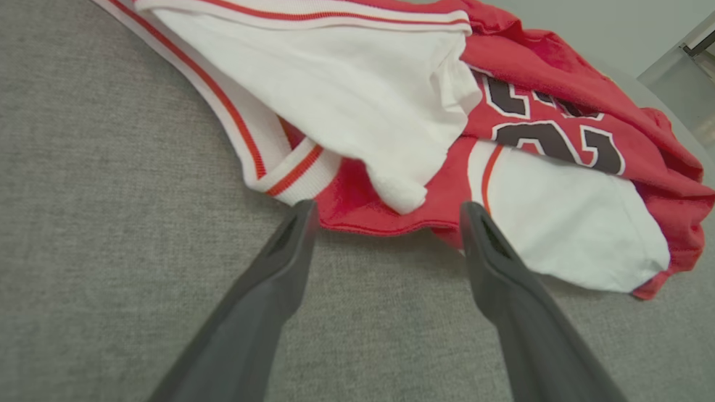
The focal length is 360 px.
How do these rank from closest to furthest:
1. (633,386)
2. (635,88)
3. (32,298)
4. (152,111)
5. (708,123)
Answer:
(32,298) → (152,111) → (633,386) → (635,88) → (708,123)

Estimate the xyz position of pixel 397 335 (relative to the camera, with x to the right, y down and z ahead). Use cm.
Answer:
(1.5, 5.0, 13.1)

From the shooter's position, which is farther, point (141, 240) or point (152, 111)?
point (152, 111)

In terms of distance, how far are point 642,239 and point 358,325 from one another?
0.525 ft

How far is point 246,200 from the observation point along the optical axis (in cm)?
13.4

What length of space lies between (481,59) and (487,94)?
0.78 inches

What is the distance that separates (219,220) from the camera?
12.7 cm

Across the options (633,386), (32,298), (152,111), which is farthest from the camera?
(633,386)

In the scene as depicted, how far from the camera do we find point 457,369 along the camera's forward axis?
0.134m

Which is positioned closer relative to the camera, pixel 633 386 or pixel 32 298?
pixel 32 298

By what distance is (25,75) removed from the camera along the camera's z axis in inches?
5.00

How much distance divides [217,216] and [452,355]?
0.333 ft

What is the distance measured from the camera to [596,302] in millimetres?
180

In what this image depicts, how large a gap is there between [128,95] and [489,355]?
0.575 feet

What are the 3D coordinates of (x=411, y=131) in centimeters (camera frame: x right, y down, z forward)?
(2.4, -3.1, 15.7)

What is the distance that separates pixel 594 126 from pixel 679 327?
13.7cm

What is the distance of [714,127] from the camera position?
2283 mm

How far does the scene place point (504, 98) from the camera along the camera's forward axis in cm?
20.0

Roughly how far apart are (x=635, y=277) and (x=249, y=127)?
198 mm

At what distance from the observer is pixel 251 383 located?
0.223 feet

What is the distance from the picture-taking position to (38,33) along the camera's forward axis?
0.452 feet

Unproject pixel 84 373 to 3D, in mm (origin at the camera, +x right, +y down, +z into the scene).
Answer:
(-72, 45, 95)

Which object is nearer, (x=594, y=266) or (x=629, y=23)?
(x=594, y=266)
